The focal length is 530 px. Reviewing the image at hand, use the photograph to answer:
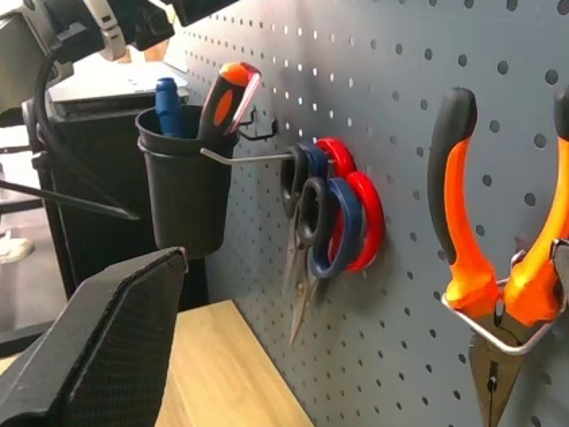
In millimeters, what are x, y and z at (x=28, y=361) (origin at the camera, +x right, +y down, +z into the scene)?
(-32, 19, 68)

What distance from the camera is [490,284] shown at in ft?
0.66

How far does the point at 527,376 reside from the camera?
0.23m

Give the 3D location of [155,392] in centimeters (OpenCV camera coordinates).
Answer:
(-2.1, 2.9, 8.7)

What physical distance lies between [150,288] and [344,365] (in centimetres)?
34.0

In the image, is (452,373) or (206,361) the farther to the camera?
(206,361)

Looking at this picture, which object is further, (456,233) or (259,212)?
(259,212)

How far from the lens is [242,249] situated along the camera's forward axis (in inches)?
24.23

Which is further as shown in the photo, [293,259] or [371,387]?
[293,259]

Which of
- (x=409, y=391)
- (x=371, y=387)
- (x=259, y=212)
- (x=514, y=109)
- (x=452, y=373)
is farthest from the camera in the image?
(x=259, y=212)

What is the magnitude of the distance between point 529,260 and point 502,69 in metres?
0.08

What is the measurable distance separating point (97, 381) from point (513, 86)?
19.2 centimetres

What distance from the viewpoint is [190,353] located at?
602 mm

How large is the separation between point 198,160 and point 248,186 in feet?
0.43

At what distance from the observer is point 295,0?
369 millimetres

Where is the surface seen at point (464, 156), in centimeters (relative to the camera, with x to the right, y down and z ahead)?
(6.3, -2.0, 18.1)

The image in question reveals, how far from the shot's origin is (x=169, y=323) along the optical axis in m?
0.10

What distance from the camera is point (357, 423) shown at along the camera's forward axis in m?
0.40

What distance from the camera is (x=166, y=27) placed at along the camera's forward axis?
1.142 ft

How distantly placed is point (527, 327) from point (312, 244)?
6.24 inches

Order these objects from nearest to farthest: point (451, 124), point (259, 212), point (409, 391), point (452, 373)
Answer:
point (451, 124) < point (452, 373) < point (409, 391) < point (259, 212)

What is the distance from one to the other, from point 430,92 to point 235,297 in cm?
48.1

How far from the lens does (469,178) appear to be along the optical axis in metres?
0.24
